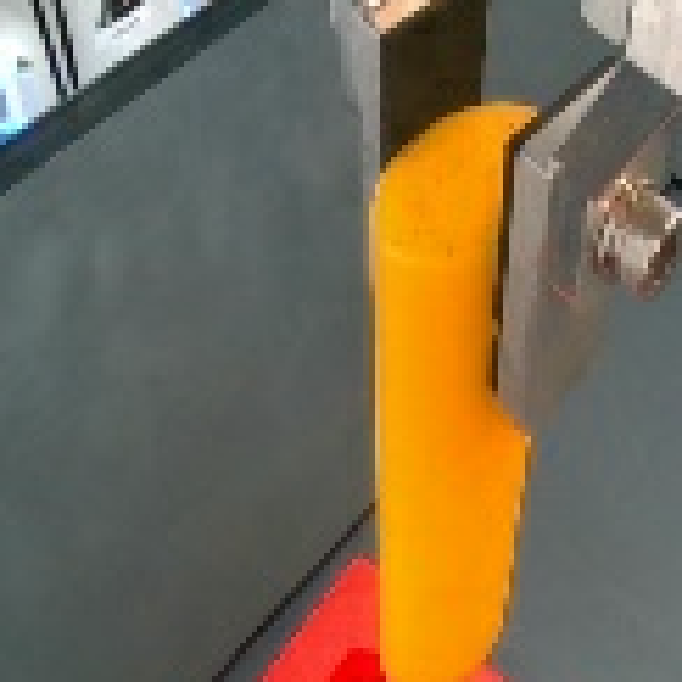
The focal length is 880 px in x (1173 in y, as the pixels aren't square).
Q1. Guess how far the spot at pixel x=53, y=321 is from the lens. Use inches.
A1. About 17.2 in from the camera.

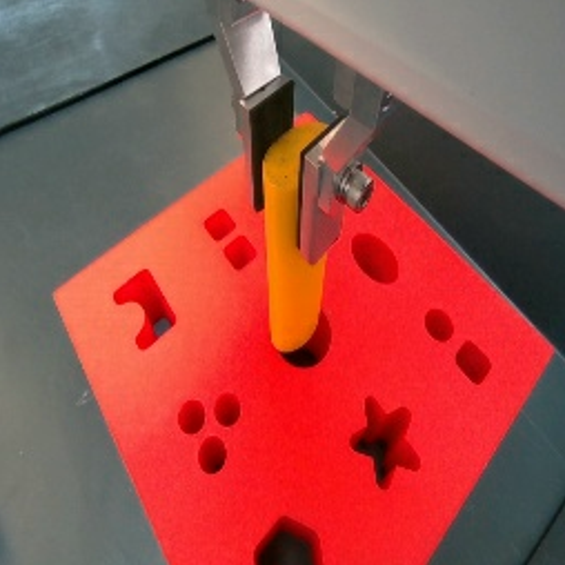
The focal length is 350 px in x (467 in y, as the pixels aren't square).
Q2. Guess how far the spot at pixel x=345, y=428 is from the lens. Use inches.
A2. About 7.6 in from the camera.

